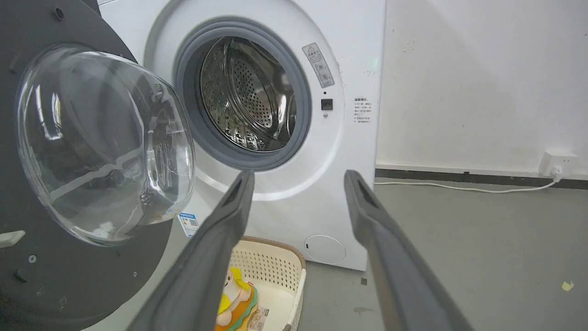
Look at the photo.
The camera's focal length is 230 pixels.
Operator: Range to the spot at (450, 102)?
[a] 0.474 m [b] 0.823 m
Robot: b
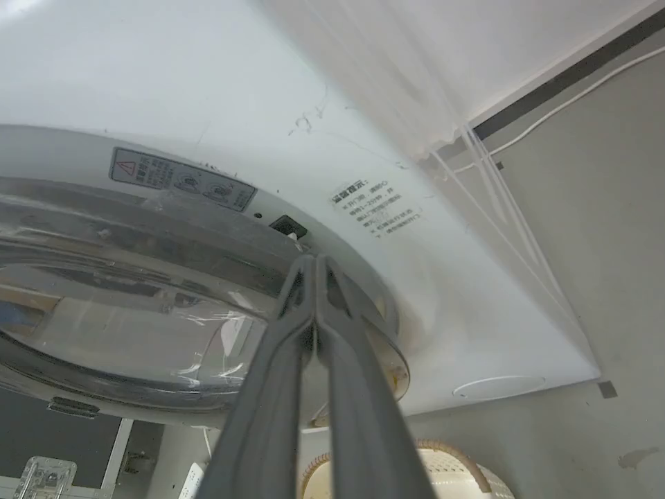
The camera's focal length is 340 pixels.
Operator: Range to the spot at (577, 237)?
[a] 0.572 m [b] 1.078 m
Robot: a
